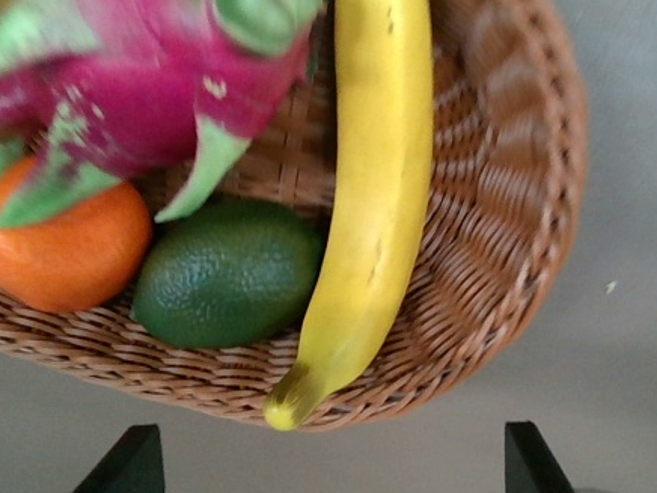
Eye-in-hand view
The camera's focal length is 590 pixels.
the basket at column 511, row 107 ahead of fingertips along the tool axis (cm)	9.1
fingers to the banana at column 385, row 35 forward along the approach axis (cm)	7.2
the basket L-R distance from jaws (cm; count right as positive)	7.0
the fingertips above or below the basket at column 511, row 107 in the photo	below
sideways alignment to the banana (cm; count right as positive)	1.6
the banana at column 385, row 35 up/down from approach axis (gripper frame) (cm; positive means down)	-12.3
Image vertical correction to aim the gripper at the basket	up
